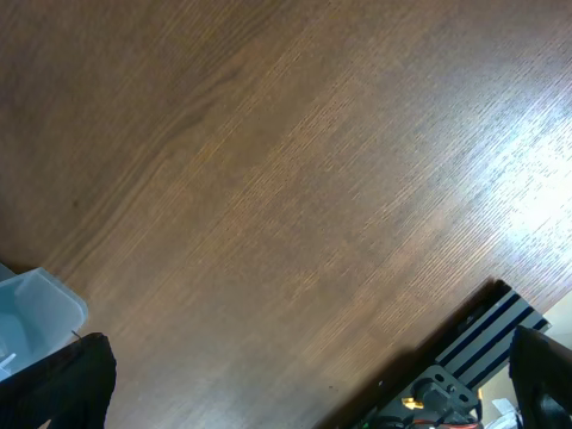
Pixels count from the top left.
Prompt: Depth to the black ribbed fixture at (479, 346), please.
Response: Roughly 37.2cm from the viewpoint.

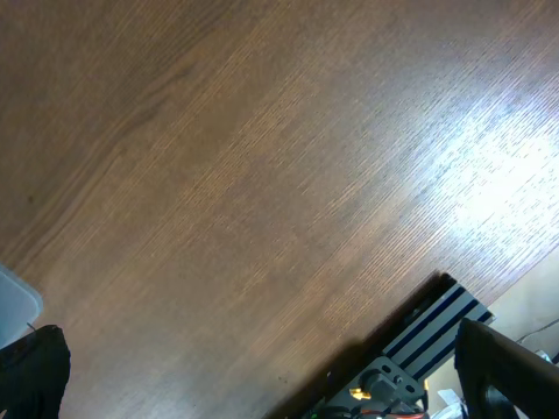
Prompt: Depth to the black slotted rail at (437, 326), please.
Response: Roughly 39.3cm from the viewpoint.

